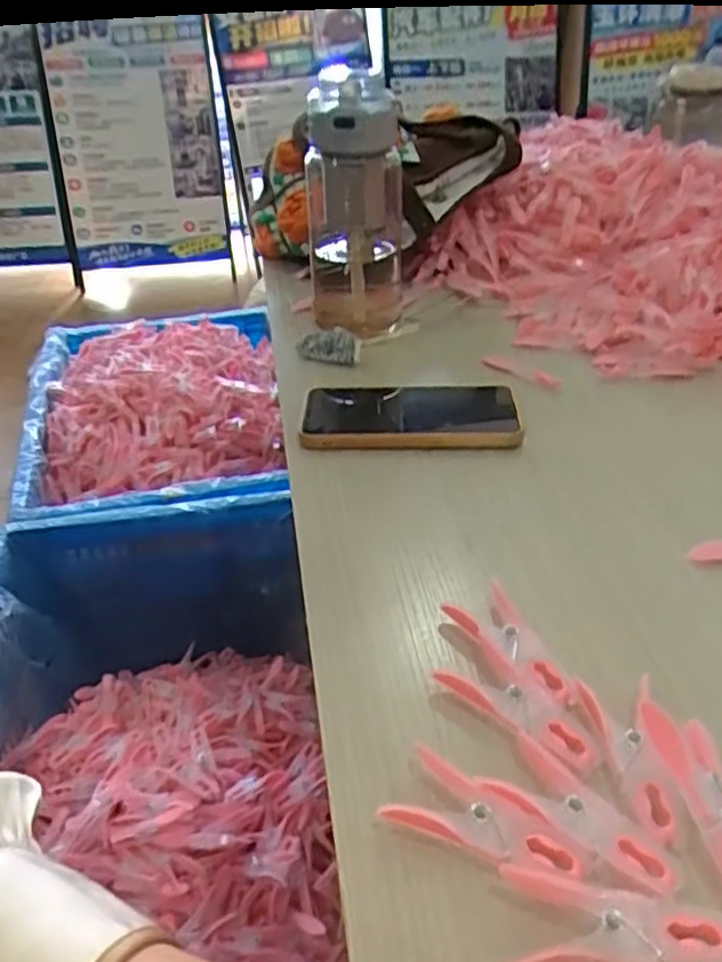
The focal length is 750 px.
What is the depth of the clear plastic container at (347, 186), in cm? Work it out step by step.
Edge pixels: (356, 70), (354, 334)
True size ≈ 23.0 cm
Apparent size = √((356 - 354)² + (334 - 70)²) = 264 px
Depth = focal length · true size / apparent size = 750 · 23.0 / 264 = 65.3 cm
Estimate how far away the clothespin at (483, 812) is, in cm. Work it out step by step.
Edge pixels: (417, 756), (591, 864)
True size ≈ 8.0 cm
Apparent size = √((591 - 417)² + (864 - 756)²) = 205 px
Depth = focal length · true size / apparent size = 750 · 8.0 / 205 = 29.3 cm
